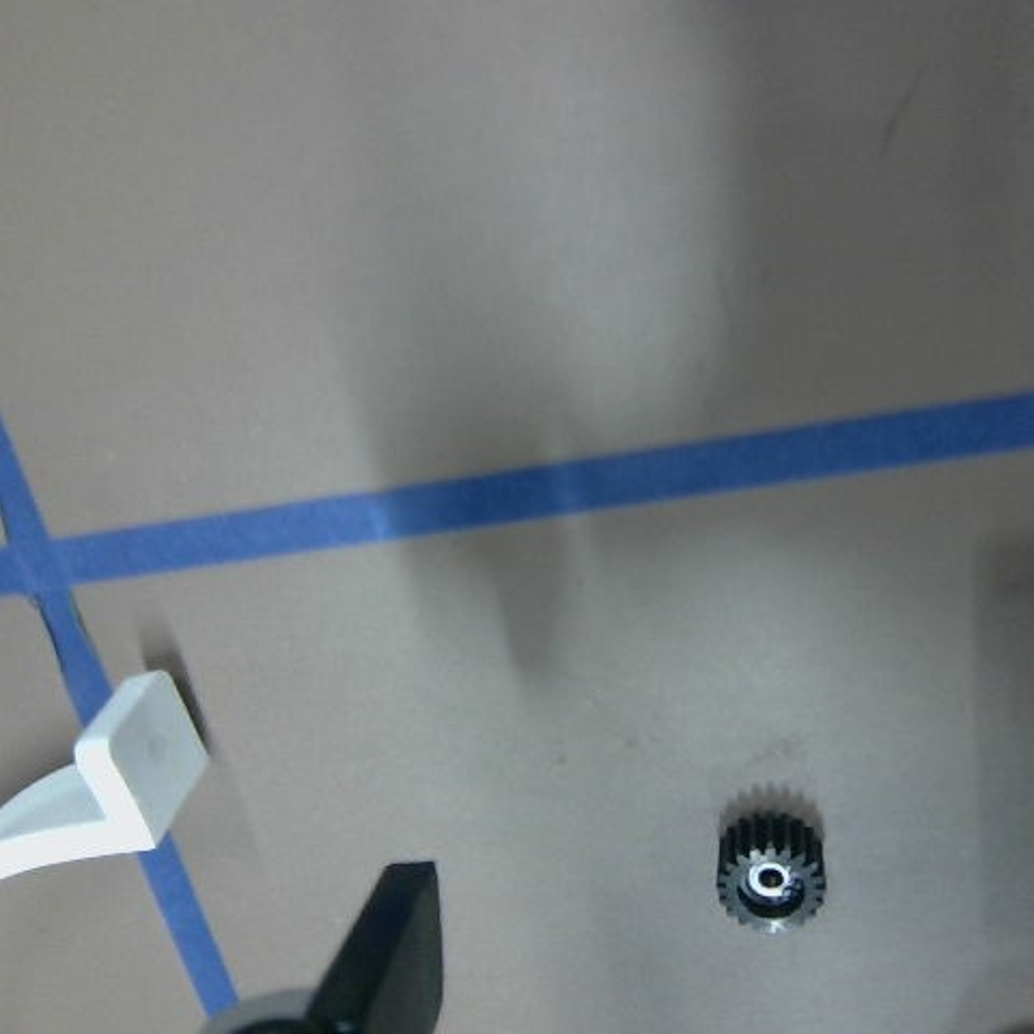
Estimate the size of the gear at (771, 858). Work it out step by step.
Physical size ≈ 2.3 cm
Opposite edges: (771, 813), (771, 931)
Size in the image = 931 − 813 = 118 px
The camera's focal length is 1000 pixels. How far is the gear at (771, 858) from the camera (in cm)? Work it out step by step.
Distance from the camera = focal length × physical size ÷ size in the image = 1000 × 2.3 ÷ 118 = 19.5 cm
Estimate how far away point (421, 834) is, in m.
0.211
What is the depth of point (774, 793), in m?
0.201
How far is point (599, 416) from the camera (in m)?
0.176
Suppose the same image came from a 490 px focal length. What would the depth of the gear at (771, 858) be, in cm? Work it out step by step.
Distance from the camera = focal length × physical size ÷ size in the image = 490 × 2.3 ÷ 118 = 9.6 cm
